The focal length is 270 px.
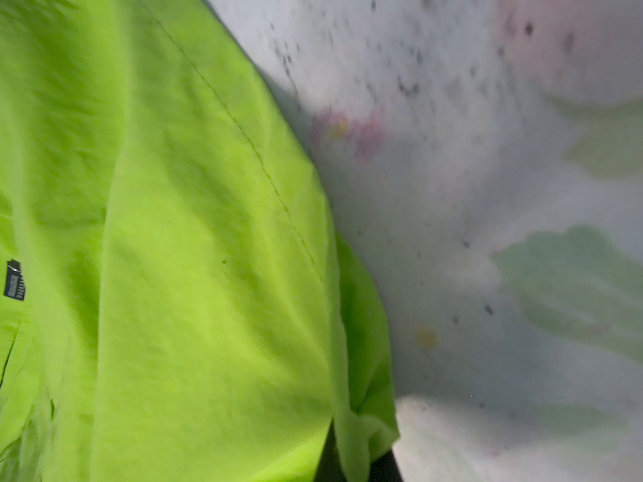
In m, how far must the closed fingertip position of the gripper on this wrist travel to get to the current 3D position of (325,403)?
0.013

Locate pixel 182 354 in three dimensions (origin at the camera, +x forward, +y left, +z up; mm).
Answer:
(119, 57, -45)

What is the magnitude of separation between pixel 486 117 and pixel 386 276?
0.173ft

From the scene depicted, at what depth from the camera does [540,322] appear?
2.73 inches

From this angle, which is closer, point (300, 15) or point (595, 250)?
point (595, 250)

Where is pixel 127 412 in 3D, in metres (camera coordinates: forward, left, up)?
(0.125, 0.082, -0.069)

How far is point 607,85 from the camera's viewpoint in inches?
2.20

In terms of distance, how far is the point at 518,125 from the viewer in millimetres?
66

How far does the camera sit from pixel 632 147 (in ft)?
0.180

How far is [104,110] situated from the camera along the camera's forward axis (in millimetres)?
149

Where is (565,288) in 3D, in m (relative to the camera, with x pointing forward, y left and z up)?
(0.065, -0.066, -0.012)

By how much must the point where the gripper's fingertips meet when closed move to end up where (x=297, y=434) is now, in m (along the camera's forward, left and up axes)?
(0.013, 0.019, -0.017)

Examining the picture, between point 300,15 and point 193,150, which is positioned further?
point 193,150

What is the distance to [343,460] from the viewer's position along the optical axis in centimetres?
6.3

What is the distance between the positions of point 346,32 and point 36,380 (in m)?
0.293

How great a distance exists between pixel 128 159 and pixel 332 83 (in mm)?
92

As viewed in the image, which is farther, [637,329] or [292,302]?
[292,302]

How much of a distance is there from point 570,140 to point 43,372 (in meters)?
0.315

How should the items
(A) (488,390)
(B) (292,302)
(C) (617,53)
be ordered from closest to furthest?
(C) (617,53) < (A) (488,390) < (B) (292,302)

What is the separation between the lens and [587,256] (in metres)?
0.062

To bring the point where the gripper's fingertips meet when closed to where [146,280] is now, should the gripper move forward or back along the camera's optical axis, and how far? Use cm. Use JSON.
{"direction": "forward", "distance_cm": 3.4}

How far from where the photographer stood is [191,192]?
114 millimetres

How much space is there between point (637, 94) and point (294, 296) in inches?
4.20

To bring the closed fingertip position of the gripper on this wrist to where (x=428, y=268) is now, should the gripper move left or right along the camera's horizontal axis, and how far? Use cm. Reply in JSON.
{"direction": "right", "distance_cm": 2.4}

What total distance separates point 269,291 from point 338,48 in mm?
82

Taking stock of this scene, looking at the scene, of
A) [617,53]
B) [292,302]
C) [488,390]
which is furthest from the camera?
[292,302]

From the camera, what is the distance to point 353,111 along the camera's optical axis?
8.9 cm
